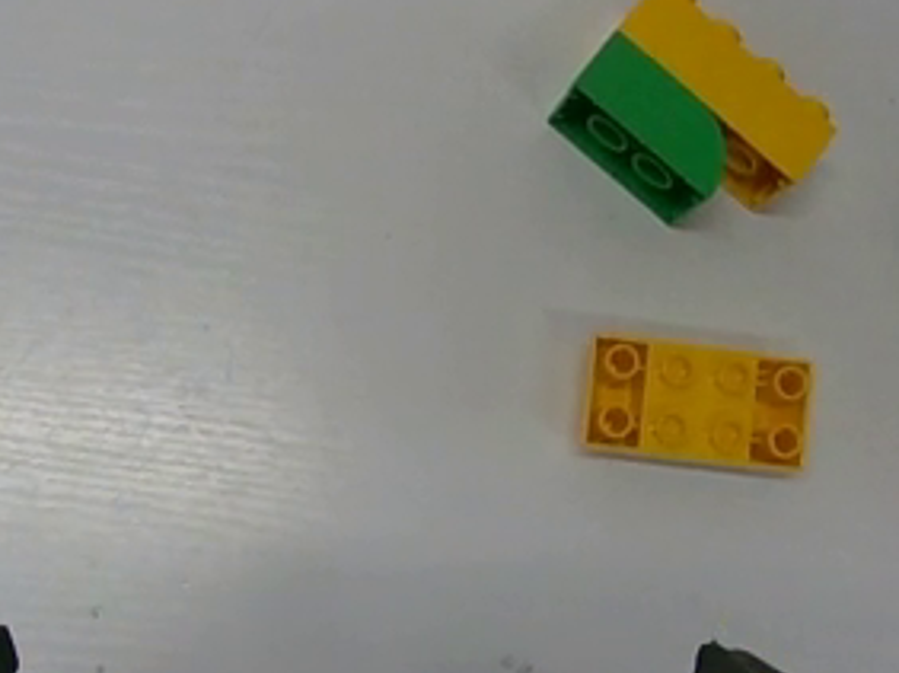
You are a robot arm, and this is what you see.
When handing tools across in bottom-to-top image order, which of the green lego @ 632,119 or the yellow brick @ 674,403 passes over first? The yellow brick.
Would the green lego @ 632,119 be right of centre in a horizontally flipped copy of this image? No.
If fog creeps into the image from the bottom edge, which of the green lego @ 632,119 or the yellow brick @ 674,403 is swallowed first? The yellow brick.
Say someone nudges the green lego @ 632,119 straight toward the middle of the picture. Would it slide right or left? Left.
